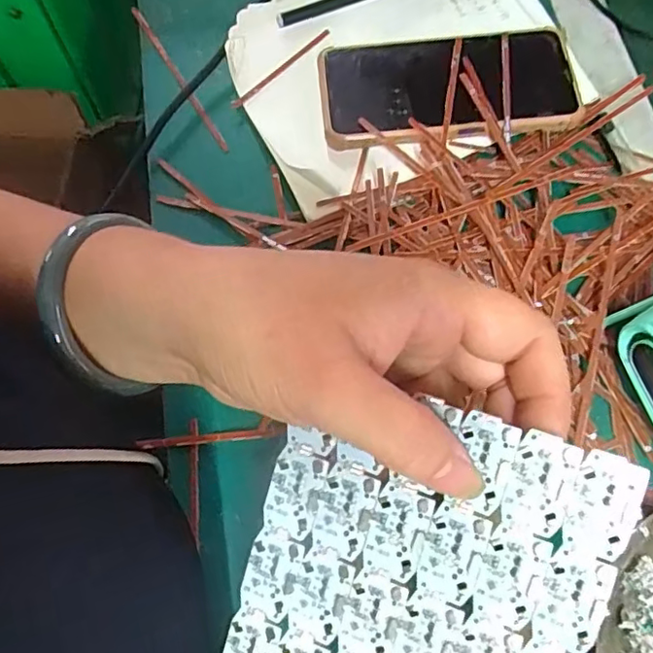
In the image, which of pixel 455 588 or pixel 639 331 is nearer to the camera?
pixel 455 588

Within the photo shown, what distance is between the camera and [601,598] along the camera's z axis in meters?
0.17

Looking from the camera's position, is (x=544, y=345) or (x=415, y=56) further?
(x=415, y=56)

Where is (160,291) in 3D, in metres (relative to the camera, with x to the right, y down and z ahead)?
(-0.052, -0.011, 0.186)

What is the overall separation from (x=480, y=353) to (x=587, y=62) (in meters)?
0.32

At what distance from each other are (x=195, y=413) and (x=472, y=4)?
0.34m

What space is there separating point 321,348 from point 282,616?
100 mm

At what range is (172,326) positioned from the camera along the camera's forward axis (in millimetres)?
186

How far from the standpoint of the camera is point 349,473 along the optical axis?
0.19 metres

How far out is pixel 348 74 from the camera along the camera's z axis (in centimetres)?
38.5

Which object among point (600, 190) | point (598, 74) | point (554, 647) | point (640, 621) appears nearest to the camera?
point (554, 647)

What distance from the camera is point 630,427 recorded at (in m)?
0.31

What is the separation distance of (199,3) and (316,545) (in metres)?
0.41

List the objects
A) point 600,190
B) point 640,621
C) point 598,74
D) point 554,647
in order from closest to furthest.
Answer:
point 554,647 → point 640,621 → point 600,190 → point 598,74

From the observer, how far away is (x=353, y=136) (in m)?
0.37

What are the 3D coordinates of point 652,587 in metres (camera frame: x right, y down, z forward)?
(0.157, 0.126, 0.283)

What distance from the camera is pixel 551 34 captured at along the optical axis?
38.8 cm

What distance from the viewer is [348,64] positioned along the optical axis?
1.271ft

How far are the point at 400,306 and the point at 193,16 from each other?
36.7 cm

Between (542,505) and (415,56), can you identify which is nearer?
(542,505)

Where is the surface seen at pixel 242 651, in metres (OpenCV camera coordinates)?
(-0.029, 0.112, 0.202)

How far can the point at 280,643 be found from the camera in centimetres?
19.8

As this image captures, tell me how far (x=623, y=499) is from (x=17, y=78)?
79.4 cm
